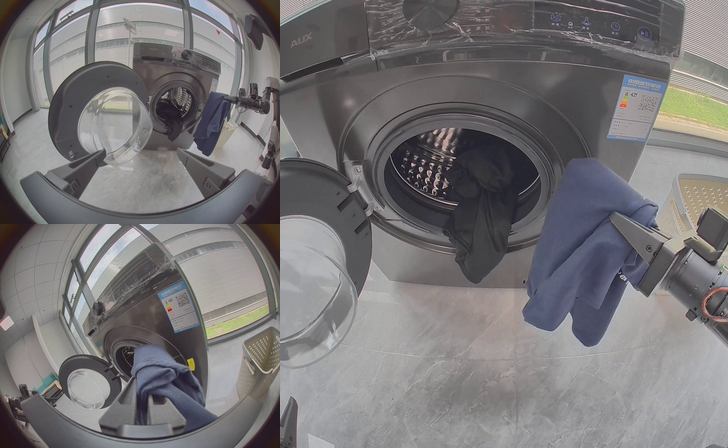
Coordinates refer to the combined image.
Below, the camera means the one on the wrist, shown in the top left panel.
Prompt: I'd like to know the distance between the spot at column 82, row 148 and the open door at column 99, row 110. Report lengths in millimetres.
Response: My estimate is 141 mm.

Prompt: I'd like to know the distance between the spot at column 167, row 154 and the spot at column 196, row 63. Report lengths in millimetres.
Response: My estimate is 763 mm.

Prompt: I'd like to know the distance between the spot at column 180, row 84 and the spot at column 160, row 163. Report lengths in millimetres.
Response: My estimate is 633 mm.

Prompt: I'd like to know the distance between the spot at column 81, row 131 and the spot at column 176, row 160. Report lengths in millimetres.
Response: My estimate is 753 mm.

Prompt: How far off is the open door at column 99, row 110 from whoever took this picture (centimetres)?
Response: The depth is 21.6 cm.

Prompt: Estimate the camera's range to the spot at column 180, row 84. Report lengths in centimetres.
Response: Estimated at 39.5 cm.

